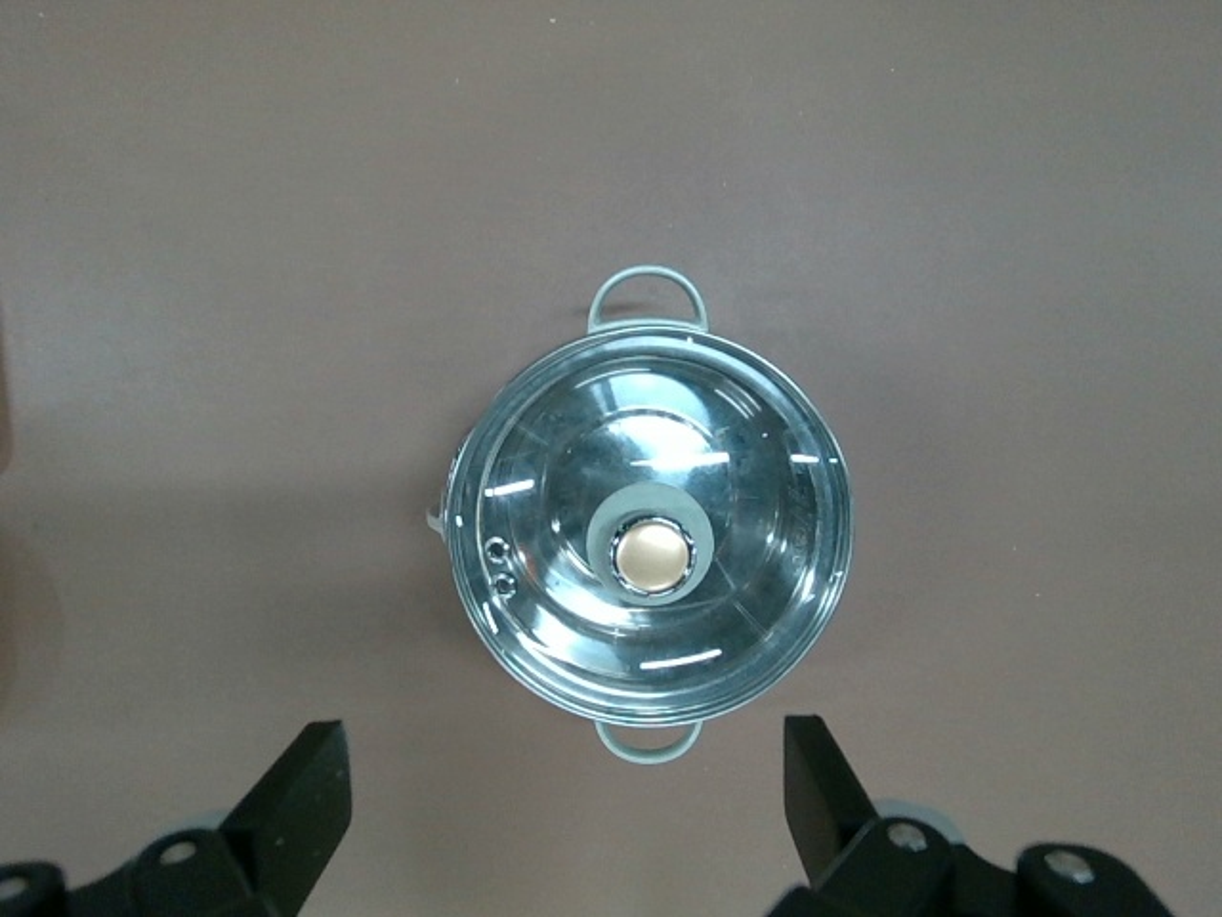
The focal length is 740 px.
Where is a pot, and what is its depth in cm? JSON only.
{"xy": [642, 516], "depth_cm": 39.2}
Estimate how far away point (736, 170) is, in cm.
53.9
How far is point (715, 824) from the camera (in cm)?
60.5
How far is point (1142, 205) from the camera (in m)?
0.54
